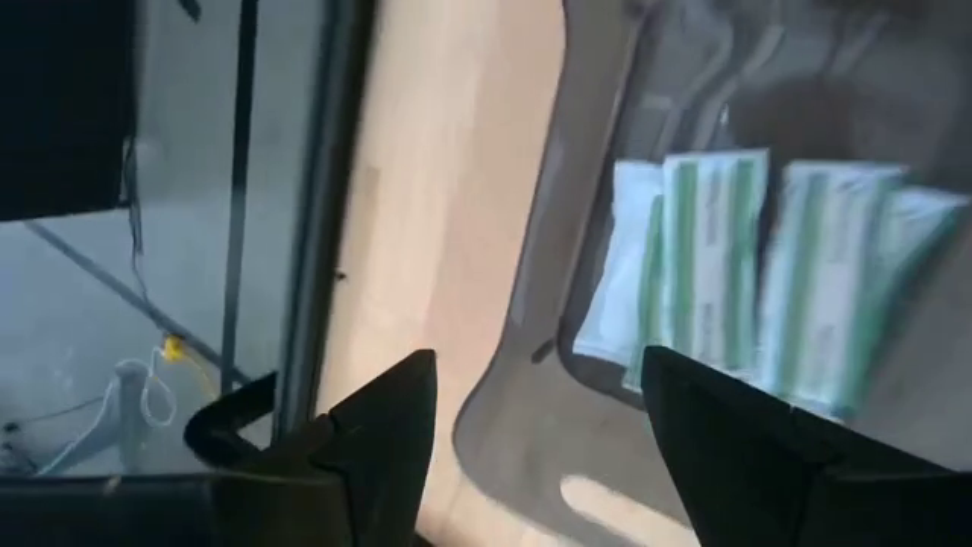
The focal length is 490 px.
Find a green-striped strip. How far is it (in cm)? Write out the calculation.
Position in the image: (808, 237)
Edge pixels: (781, 384), (819, 173)
Size in pixels = √((819 − 781)² + (384 − 173)²) = 214 px
Actual size ≈ 8.0 cm
Distance from the camera = focal length × actual size ÷ size in pixels = 490 × 8.0 ÷ 214 = 18.3 cm
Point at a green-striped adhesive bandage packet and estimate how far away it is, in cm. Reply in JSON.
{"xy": [714, 181], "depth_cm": 18.5}
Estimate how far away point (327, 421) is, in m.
0.072
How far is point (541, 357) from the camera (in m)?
0.246
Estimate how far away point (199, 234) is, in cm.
155.8
